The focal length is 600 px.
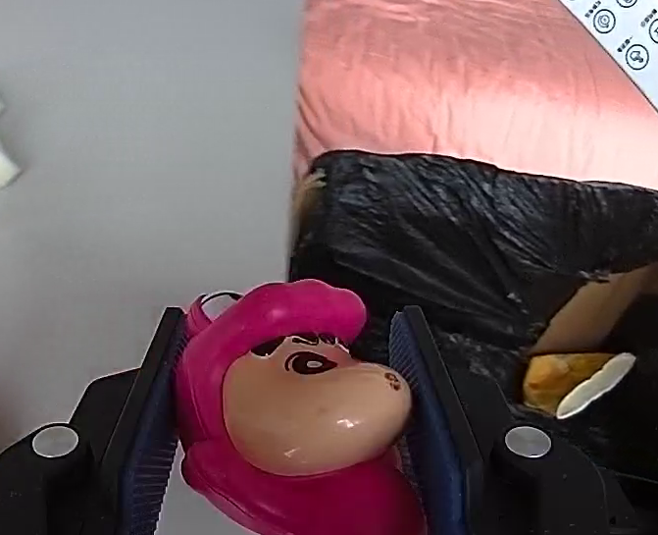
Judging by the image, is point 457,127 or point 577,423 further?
point 457,127

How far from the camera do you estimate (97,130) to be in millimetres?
274

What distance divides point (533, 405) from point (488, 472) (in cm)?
47.9

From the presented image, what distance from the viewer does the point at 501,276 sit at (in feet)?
1.566

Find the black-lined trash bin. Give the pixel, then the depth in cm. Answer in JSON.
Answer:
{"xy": [488, 213], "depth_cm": 43.3}

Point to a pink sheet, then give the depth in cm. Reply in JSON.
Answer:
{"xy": [488, 37], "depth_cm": 98.0}

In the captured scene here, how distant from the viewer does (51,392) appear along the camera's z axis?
0.615 ft

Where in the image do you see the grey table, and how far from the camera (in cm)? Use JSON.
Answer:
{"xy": [95, 37], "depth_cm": 32.5}

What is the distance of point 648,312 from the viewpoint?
1.581ft

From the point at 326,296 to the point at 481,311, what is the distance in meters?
0.427

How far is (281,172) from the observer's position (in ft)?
0.893

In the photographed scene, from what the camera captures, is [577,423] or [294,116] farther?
[577,423]

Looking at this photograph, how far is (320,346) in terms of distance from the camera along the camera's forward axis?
100 millimetres

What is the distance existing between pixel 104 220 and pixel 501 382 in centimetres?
40.9

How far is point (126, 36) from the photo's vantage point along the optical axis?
1.082ft

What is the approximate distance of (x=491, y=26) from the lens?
101.0cm

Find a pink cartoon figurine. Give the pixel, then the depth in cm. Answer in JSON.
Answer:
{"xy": [302, 439], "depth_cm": 8.6}

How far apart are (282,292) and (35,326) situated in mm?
139

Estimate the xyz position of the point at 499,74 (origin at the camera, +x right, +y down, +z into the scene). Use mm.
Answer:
(277, -303, 909)

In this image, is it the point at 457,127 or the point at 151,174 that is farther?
the point at 457,127

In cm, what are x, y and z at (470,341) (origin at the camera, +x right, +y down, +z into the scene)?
(12.8, 6.8, 53.8)
